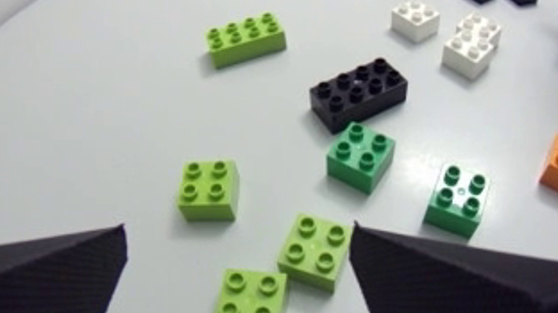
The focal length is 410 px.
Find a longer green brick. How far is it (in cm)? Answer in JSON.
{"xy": [240, 42], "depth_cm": 32.6}
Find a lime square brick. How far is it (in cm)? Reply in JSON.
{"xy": [312, 258], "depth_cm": 19.2}
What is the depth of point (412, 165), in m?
0.237
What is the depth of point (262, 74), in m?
0.323
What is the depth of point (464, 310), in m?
0.062
